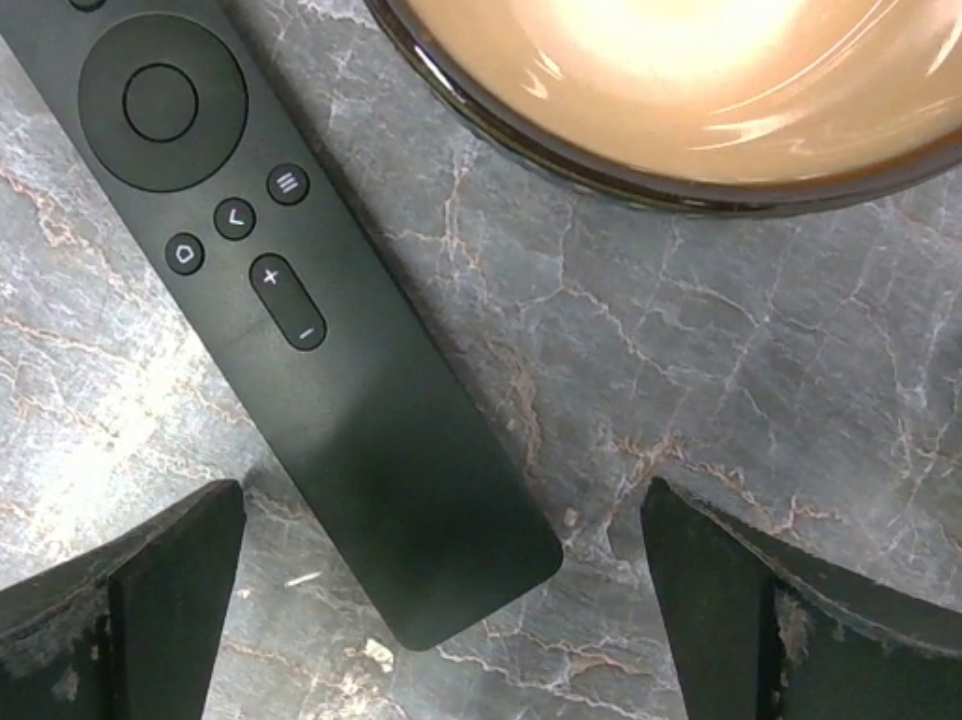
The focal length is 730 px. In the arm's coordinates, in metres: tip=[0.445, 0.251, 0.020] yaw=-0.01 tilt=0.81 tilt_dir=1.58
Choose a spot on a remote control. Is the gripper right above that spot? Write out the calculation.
Remote control: at (126, 43)
Where the gripper would land: (438, 494)
Error right in the image ≈ -0.058 m
Error up in the image ≈ 0.087 m
Image right, in the arm's axes = (cos(yaw), sin(yaw)) = (cos(-0.01), sin(-0.01)) = (1.000, -0.010)
Image up, in the arm's axes = (-sin(yaw), cos(yaw)) = (0.010, 1.000)
Move = error right × image right + error up × image up = -0.058 × (1.000, -0.010) + 0.087 × (0.010, 1.000) = (-0.057, 0.088) m
New position = tip + move = (0.445, 0.251) + (-0.057, 0.088) = (0.388, 0.339) m
Distance to move = √((-0.057)² + 0.088²) = 0.105 m
Lined up (within 0.02 m)? 0.105 ≥ 0.02, so no
